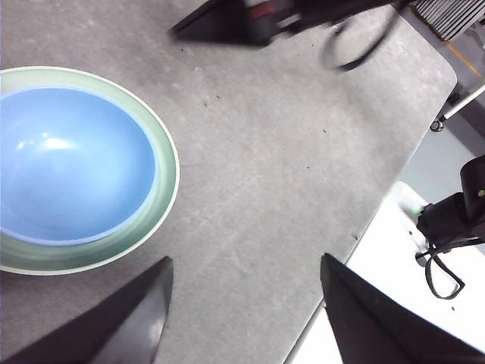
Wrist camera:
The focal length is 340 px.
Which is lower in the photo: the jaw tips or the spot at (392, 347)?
The spot at (392, 347).

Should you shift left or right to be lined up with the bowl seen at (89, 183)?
Left.

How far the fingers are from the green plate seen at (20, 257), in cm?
~17.9 cm.

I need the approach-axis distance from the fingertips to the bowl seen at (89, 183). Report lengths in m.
~0.168 m.

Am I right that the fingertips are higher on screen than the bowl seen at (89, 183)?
No.

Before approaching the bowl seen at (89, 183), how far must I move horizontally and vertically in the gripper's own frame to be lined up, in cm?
13.5 cm left / 3.3 cm down.

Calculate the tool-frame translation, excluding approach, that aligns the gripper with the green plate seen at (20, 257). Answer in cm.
14.8 cm left / 5.2 cm down.

